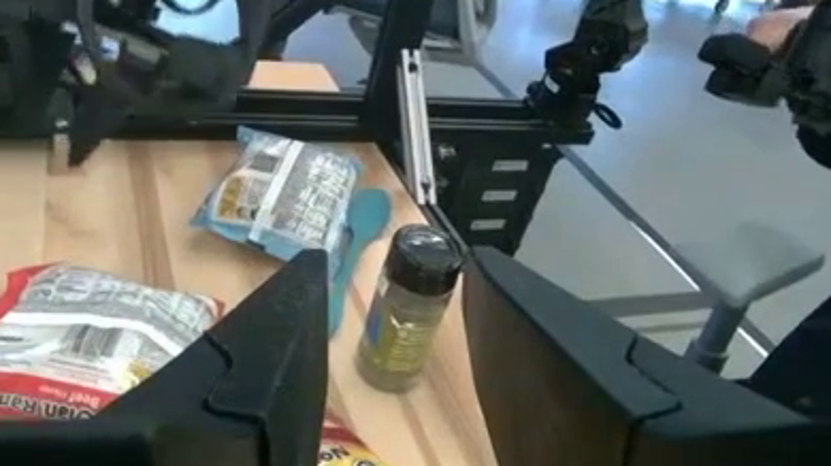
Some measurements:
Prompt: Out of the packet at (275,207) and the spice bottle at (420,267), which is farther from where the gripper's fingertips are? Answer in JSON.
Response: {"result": "packet"}

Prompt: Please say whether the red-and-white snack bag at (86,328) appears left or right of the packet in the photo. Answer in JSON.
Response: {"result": "left"}

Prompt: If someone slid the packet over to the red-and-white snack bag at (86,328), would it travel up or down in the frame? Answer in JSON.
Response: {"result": "down"}

